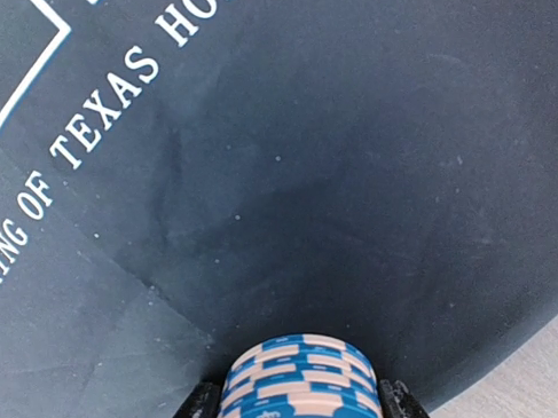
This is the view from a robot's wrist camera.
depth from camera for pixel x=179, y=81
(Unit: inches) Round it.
approx. 3 inches
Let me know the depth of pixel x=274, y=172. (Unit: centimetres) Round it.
approx. 7 centimetres
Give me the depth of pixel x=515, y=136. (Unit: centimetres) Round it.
approx. 7 centimetres
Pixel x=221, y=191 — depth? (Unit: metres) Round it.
approx. 0.07 metres
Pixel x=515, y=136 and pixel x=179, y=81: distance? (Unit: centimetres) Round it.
approx. 7 centimetres
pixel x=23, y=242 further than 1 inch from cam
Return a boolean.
true
